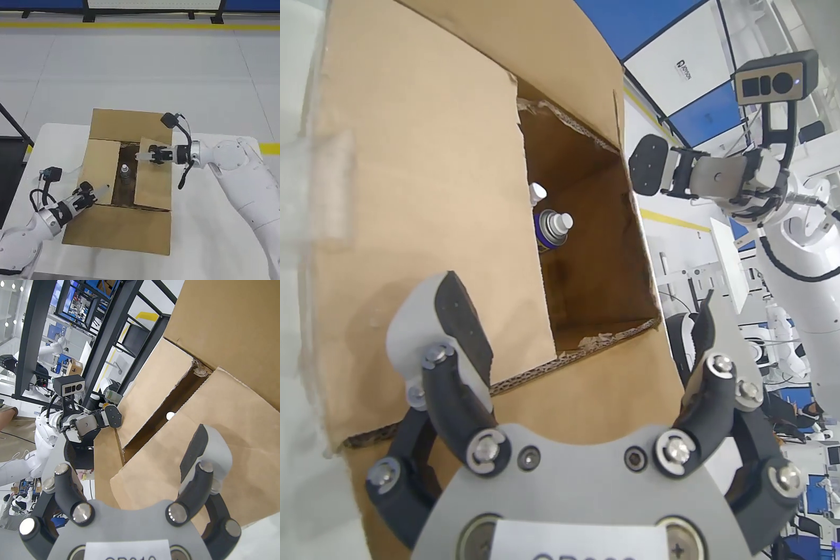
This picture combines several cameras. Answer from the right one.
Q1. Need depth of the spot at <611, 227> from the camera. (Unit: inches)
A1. 14.2 inches.

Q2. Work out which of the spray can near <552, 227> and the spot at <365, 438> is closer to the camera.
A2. Looks like the spot at <365, 438>.

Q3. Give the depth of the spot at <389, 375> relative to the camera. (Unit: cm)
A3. Roughly 10.9 centimeters.

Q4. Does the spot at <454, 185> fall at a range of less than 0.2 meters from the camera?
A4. yes

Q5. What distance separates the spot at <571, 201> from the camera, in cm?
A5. About 40.5 centimeters.

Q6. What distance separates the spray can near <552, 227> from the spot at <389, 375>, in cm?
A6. Looks like 20.8 centimeters.

